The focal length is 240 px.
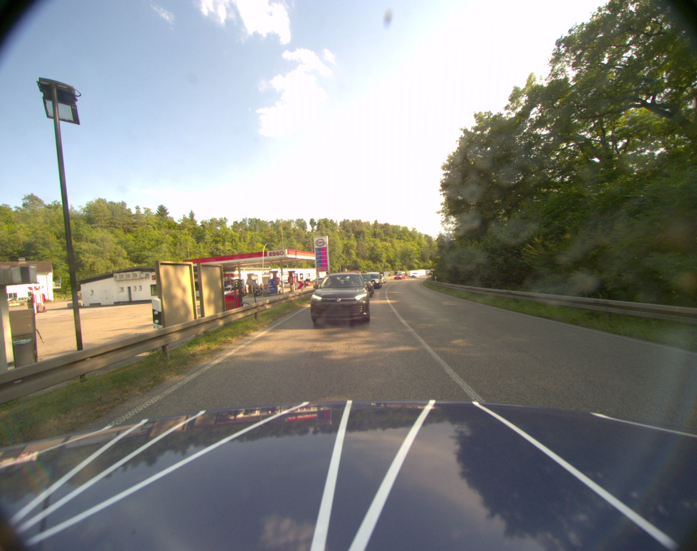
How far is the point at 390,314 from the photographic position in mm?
10036

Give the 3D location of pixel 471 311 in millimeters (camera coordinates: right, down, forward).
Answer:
(5112, 1413, 10294)

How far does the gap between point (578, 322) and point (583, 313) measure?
0.29 m

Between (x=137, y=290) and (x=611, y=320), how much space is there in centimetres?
4334

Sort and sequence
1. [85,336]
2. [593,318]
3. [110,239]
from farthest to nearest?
[110,239] → [85,336] → [593,318]

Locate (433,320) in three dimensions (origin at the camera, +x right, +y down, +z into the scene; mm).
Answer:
(2962, 1470, 8650)

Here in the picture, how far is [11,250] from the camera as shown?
206 feet

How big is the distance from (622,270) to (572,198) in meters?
10.1

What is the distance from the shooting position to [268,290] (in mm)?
30633

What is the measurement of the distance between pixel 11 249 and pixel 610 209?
112m

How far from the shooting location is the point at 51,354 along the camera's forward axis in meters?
8.33

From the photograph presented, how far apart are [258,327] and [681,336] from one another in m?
10.2

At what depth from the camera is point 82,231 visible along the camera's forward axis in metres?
75.9

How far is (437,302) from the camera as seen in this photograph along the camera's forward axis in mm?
13827

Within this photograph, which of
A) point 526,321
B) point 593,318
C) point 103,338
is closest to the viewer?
point 593,318

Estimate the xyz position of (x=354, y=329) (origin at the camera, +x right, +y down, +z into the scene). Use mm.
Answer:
(149, 1558, 7398)

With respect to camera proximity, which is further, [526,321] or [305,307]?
[305,307]

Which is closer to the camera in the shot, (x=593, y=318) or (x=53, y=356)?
(x=593, y=318)

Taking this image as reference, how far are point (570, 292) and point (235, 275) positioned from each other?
43.0 metres

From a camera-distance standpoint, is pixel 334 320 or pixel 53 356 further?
pixel 53 356

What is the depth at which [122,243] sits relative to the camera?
3012 inches

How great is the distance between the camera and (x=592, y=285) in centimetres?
850

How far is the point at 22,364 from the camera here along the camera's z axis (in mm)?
5483
